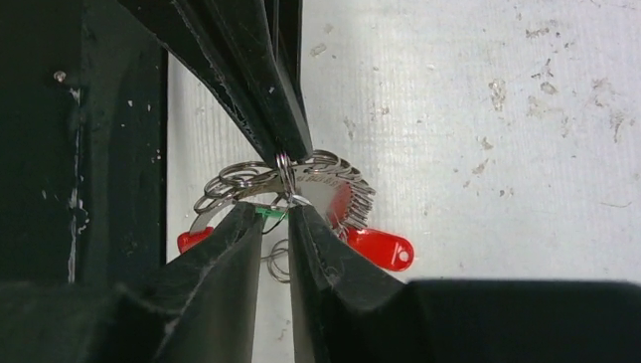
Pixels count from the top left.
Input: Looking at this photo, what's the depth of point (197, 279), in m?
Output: around 0.081 m
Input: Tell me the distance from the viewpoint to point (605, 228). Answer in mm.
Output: around 287 mm
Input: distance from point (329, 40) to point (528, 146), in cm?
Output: around 14.9 cm
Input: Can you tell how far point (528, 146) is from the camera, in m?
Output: around 0.291 m
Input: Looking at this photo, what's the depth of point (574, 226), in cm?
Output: around 28.7 cm
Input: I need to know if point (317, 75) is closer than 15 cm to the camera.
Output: nope
